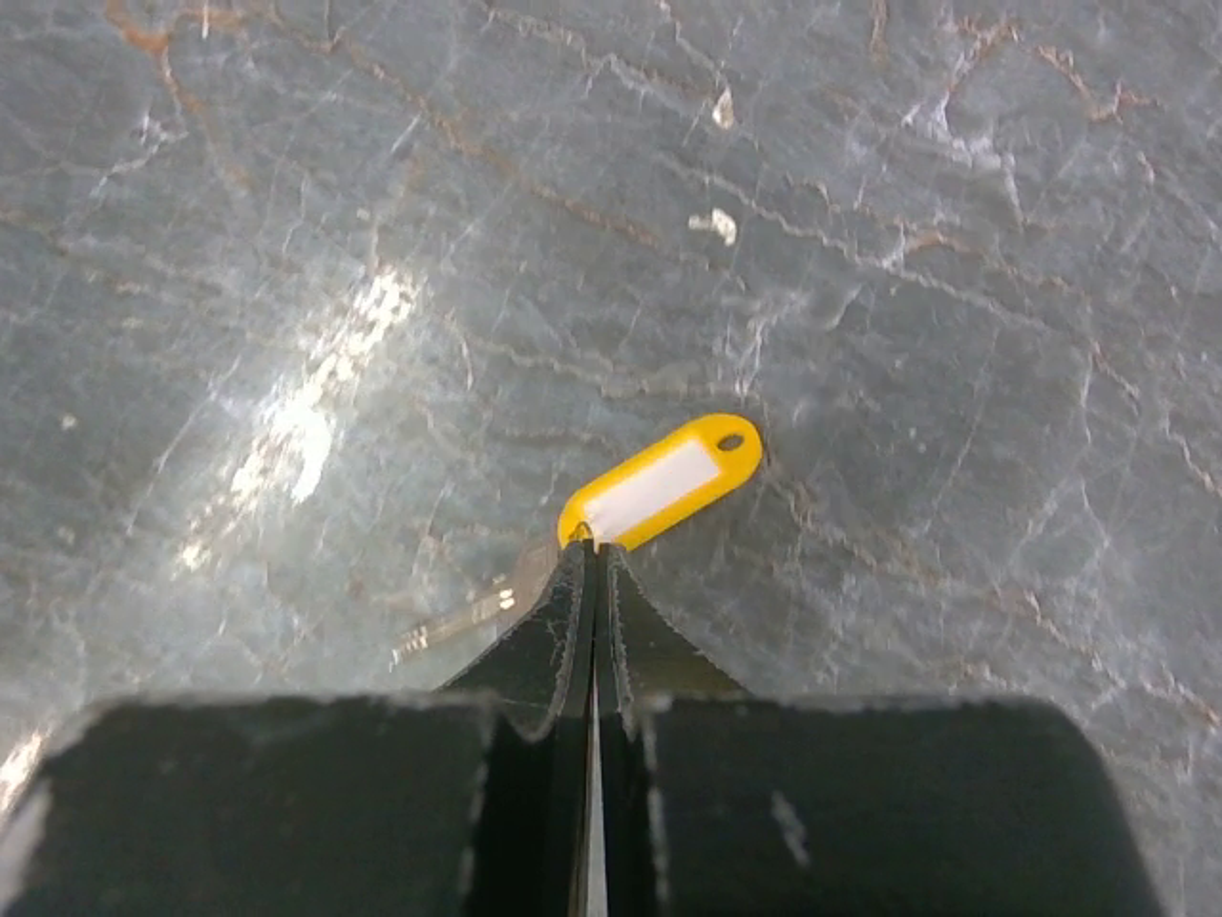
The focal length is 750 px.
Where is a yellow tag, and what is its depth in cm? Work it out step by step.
Position in the image: (669, 482)
Edge pixels: (561, 545), (755, 429)
Apparent size = √((755 − 561)² + (545 − 429)²) = 226 px
Real size ≈ 5.1 cm
Depth = focal length × real size / apparent size = 750 × 5.1 / 226 = 16.9 cm
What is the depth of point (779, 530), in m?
0.17
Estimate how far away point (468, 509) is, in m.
0.17
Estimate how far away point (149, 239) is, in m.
0.17
